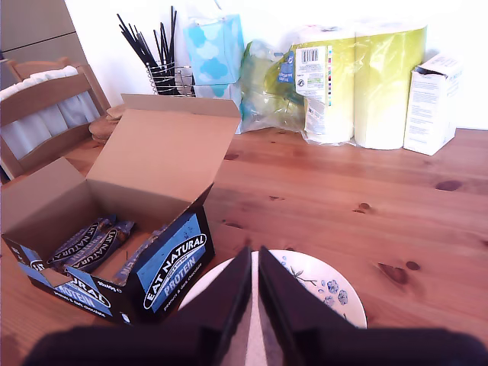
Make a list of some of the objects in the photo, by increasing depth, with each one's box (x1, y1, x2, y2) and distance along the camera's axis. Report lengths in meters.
- white floral plate: [180, 250, 367, 328]; 0.395 m
- open cardboard box: [2, 95, 240, 323]; 0.510 m
- white carton box: [403, 53, 463, 156]; 0.579 m
- blue tissue box: [184, 14, 245, 85]; 0.734 m
- wooden chair: [0, 65, 110, 179]; 0.831 m
- black wire basket: [146, 63, 196, 97]; 0.907 m

